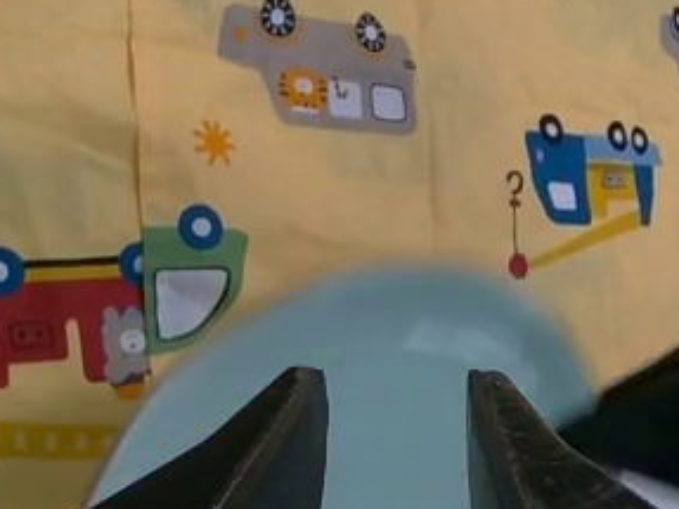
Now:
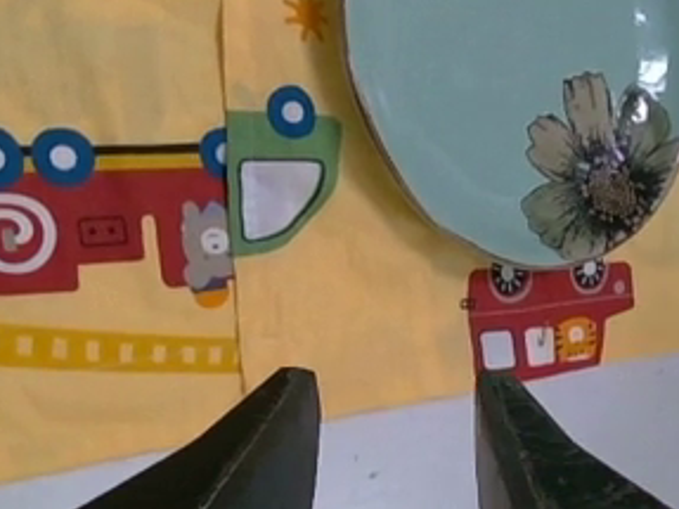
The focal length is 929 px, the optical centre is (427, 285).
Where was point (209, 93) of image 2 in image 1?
[127, 212]
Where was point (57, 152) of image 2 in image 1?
out of view
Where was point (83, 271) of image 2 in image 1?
[13, 369]
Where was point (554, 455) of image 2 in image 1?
on the gripper
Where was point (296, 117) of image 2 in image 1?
[205, 231]
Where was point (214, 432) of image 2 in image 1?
on the gripper
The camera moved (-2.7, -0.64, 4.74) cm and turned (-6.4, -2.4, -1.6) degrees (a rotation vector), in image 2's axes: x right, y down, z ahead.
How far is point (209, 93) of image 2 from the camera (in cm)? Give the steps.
In image 1: (127, 212)
Lens distortion: small
With the camera's turn undone = (127, 212) rotated by (6.4, 2.4, 1.6) degrees = (169, 100)
Parallax in x = 169 - 209 = -40 px
Pixels from centre = 169 - 427 = -258 px
Depth = (focal length * move right - pixels from centre * move ahead) / parallax = (929 * (-2.7) - (-258) * 4.74) / (-40) = (-2508.3 - (-1222.92)) / (-40) = -1285.38 / (-40) = 32.1 cm
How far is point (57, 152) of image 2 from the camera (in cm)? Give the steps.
In image 1: out of view, so can't triangulate
Depth ≈ 28.7 cm
